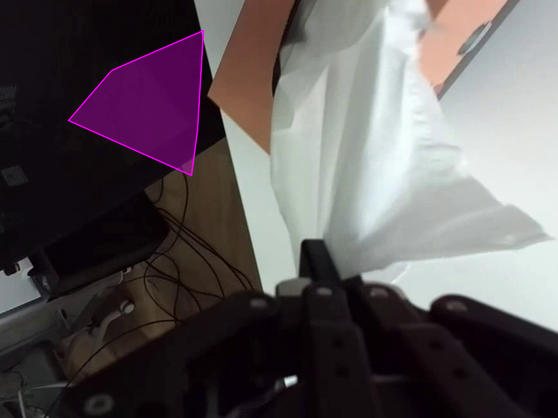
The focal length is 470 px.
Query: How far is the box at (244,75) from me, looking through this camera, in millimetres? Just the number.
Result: 329
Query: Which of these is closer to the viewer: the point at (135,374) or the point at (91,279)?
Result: point at (135,374)
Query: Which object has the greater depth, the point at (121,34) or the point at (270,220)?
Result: point at (121,34)
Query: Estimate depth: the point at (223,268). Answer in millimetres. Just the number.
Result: 1752
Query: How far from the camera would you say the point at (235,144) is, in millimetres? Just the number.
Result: 525
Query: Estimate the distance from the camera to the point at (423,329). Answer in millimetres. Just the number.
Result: 105
